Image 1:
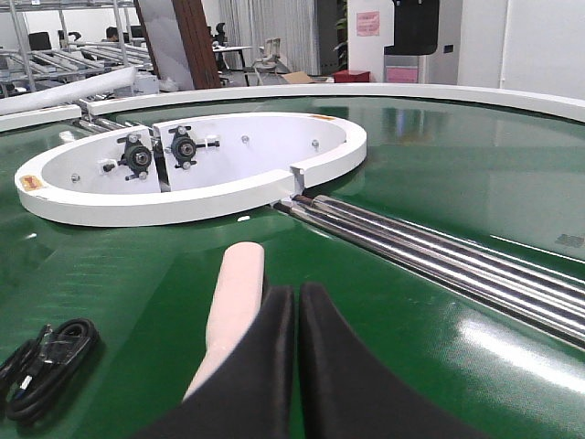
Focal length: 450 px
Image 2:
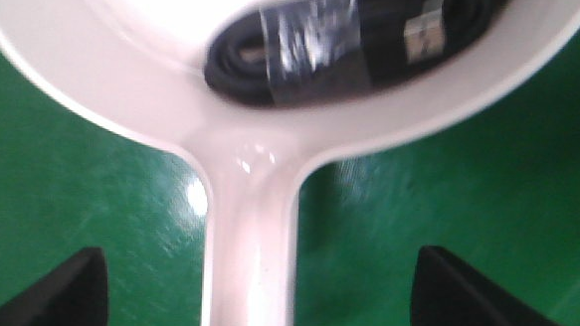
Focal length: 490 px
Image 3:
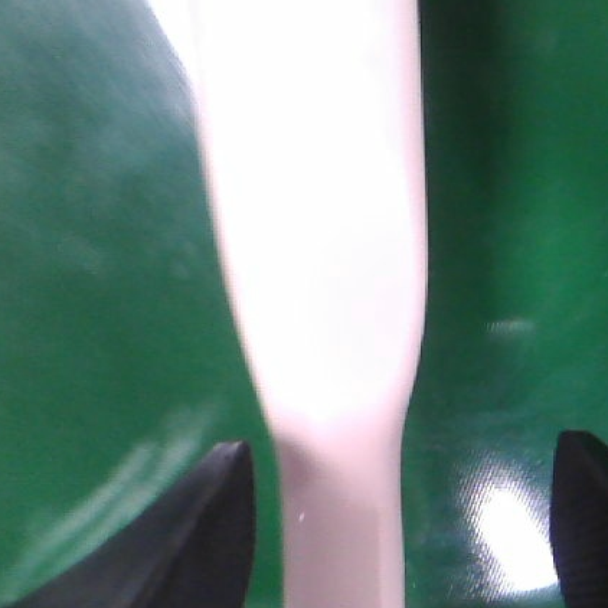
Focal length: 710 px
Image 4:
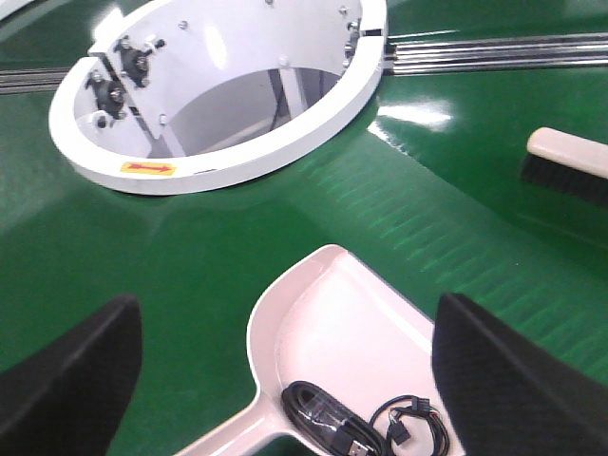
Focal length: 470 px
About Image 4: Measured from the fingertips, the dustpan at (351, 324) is 34.9 centimetres away.
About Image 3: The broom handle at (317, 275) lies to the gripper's left.
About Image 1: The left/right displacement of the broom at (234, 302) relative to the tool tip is 4.2 centimetres to the left.
